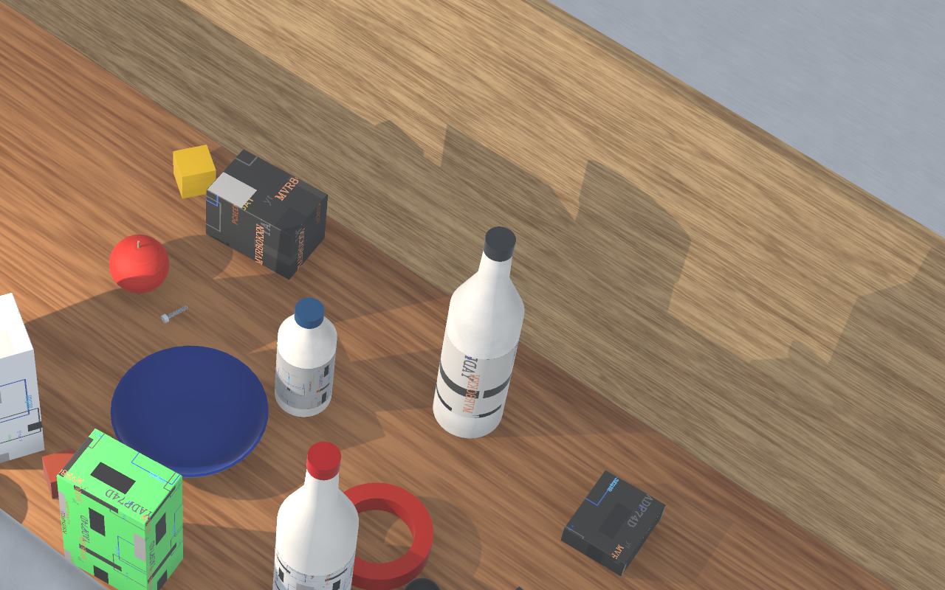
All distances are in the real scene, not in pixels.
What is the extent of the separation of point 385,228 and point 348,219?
0.066 m

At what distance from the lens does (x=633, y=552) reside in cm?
213.2

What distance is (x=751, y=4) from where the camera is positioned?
376.7 centimetres

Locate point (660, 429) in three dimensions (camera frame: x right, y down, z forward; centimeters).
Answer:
(24.3, 17.4, 269.1)

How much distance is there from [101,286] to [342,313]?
26.7 centimetres

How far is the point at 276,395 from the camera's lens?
221.9 centimetres

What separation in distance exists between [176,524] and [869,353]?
81.4cm

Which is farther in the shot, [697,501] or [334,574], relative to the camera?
[697,501]

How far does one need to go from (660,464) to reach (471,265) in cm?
56.9

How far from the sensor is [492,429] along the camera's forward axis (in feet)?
7.318

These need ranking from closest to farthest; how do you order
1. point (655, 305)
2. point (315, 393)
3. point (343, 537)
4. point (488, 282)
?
point (343, 537) → point (488, 282) → point (315, 393) → point (655, 305)

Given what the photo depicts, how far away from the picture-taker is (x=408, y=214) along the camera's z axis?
2.728 meters

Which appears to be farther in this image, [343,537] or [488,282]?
[488,282]

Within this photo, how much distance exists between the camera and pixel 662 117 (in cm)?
229.8

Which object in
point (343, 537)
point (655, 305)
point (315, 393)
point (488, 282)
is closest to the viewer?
point (343, 537)

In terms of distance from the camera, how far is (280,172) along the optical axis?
2.309 m

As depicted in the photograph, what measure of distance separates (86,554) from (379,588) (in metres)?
0.294

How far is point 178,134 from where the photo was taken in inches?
95.65

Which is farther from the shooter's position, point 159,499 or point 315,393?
point 315,393

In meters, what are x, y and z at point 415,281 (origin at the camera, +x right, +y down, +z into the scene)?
(-0.064, -0.015, 2.340)

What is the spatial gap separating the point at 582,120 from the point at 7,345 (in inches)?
28.82

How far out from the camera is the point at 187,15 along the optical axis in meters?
2.747

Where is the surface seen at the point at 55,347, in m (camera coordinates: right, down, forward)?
(-0.448, 0.057, 2.236)
